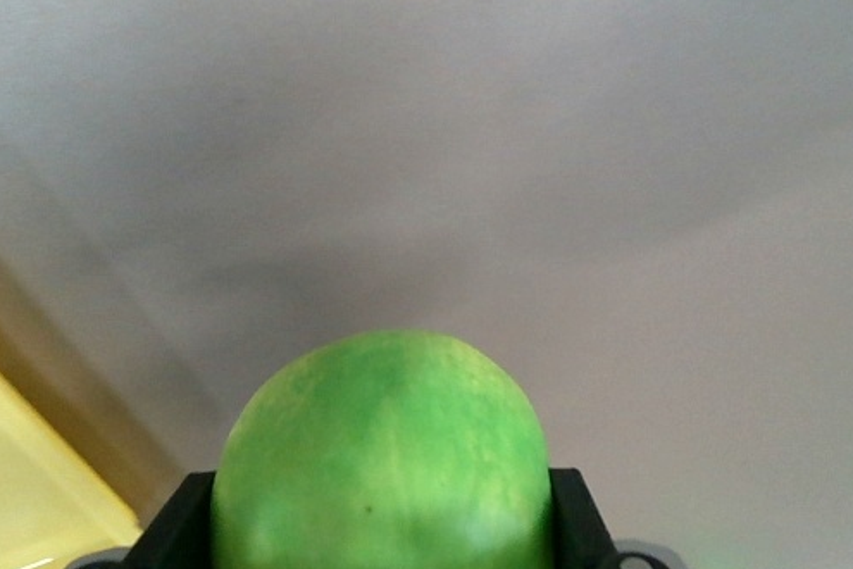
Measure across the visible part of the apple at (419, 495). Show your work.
Physical size ≈ 6.9 cm
Edge pixels: (212, 495), (550, 495)
Apparent size = 550 − 212 = 338 px
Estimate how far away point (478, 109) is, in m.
0.27
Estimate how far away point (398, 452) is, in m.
0.12
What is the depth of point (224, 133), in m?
0.27
